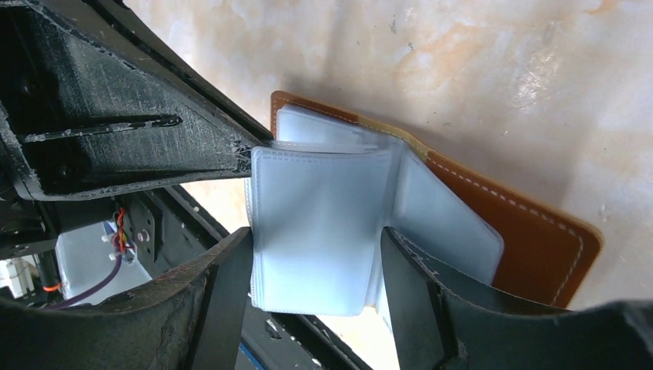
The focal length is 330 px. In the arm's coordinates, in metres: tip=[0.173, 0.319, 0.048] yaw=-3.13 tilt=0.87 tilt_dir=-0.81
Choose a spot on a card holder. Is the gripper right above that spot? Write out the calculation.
Card holder: at (531, 231)
Where the gripper would land: (317, 233)
Offset right in the picture: about 0.078 m
Offset up in the picture: about 0.011 m
Picture right, in the arm's axes = (cos(yaw), sin(yaw)) = (cos(-3.13), sin(-3.13)) = (-1.000, -0.012)
Picture up, in the arm's axes = (-sin(yaw), cos(yaw)) = (0.012, -1.000)
Move = offset right * picture right + offset up * picture up = 0.078 * (-1.000, -0.012) + 0.011 * (0.012, -1.000) = (-0.078, -0.012) m
Target = tip + move = (0.173, 0.319) + (-0.078, -0.012) = (0.095, 0.307) m
Distance to move = sqrt((-0.078)^2 + (-0.012)^2) = 0.079 m
Lined up (within 0.02 m)? 0.079 >= 0.02, so no
